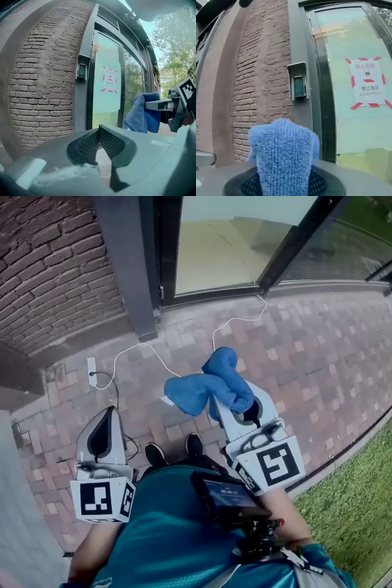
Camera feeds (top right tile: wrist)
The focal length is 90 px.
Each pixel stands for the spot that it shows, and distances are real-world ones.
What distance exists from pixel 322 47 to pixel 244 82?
927mm

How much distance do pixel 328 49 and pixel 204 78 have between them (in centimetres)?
158.7

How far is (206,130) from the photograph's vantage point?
2.503ft

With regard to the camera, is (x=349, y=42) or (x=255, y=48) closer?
(x=349, y=42)

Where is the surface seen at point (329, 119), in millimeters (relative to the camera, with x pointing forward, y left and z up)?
(734, -294, -170)

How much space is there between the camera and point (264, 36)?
43.92 inches

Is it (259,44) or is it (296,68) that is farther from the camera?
(259,44)

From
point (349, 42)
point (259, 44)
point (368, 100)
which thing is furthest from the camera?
point (259, 44)

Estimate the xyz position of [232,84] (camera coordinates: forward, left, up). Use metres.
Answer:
(1.067, 0.785, 0.199)

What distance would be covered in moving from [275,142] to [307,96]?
599 millimetres

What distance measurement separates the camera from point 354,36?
0.813m

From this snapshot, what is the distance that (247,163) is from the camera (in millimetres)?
63

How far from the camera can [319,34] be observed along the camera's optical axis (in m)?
0.942

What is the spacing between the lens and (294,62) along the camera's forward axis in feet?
2.441

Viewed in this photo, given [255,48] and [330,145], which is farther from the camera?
[255,48]

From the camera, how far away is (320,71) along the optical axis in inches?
33.28

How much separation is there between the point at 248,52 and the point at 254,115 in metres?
0.865

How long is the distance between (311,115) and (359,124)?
41.9 cm

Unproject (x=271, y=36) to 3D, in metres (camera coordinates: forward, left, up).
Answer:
(1.071, 0.268, 0.780)

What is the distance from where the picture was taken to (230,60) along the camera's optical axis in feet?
3.548

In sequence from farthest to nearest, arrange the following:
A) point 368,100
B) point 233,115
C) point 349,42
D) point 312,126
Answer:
point 233,115 > point 349,42 > point 368,100 > point 312,126

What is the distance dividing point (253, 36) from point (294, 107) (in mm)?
1252
